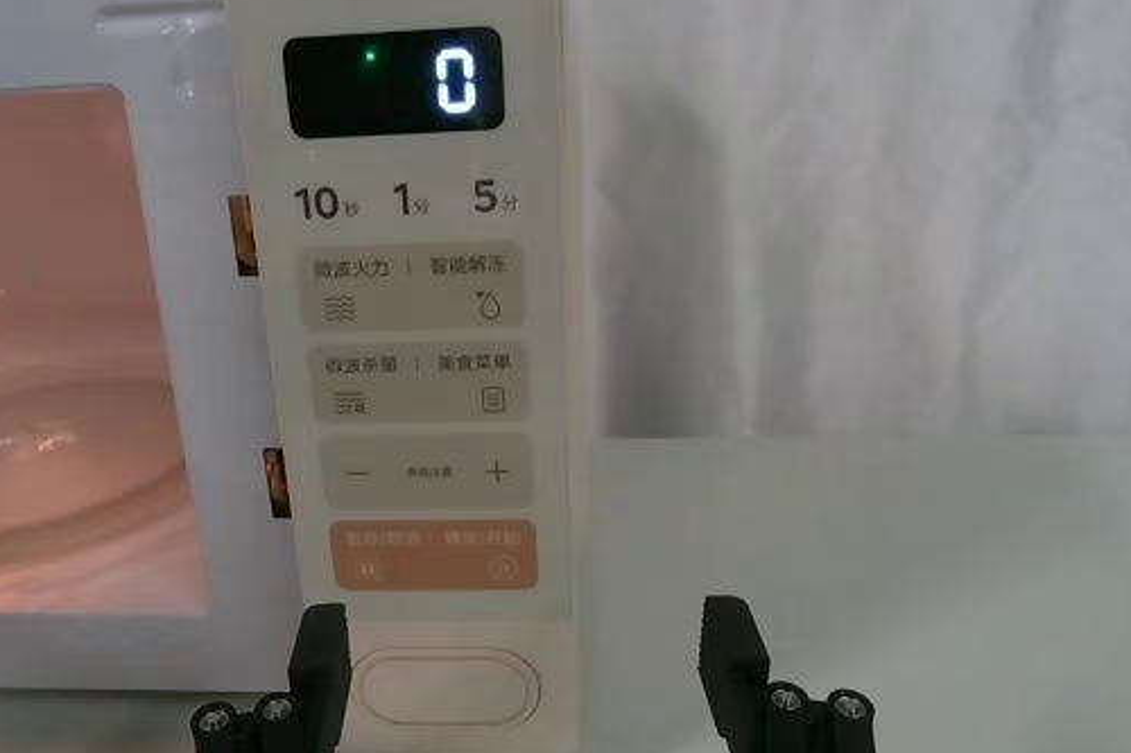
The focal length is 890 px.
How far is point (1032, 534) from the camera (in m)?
0.406
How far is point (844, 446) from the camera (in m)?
0.496
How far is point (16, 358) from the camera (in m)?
0.533
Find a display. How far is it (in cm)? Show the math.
Location: (372, 82)
Edge pixels: (287, 88), (504, 77)
Size in the image = √((504 - 287)² + (88 - 77)²) = 217 px
True size ≈ 5.3 cm
Depth = focal length × true size / size in the image = 890 × 5.3 / 217 = 21.7 cm
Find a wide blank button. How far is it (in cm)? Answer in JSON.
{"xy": [406, 686], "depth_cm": 27.0}
